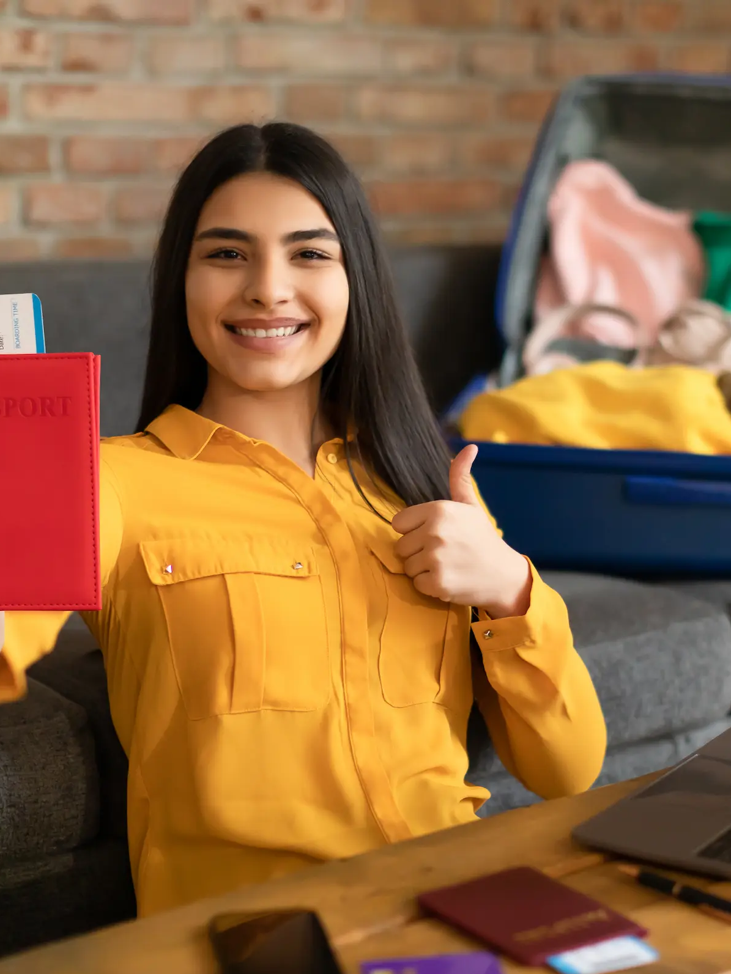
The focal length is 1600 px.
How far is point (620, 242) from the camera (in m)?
2.490
